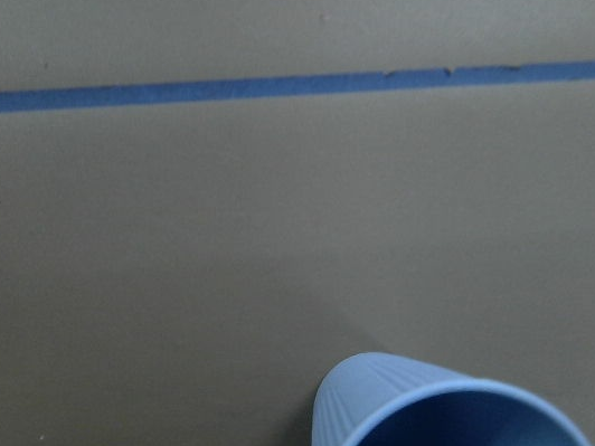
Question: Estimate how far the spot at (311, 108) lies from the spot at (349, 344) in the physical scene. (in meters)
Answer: 0.116 meters.

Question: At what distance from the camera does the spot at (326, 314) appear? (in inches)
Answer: 9.8 inches.

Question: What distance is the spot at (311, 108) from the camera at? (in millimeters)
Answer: 255 millimeters.

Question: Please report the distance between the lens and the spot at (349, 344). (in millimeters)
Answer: 248 millimeters.

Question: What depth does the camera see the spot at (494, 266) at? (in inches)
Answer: 10.1 inches.

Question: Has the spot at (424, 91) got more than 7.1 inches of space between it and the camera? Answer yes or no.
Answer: Yes.

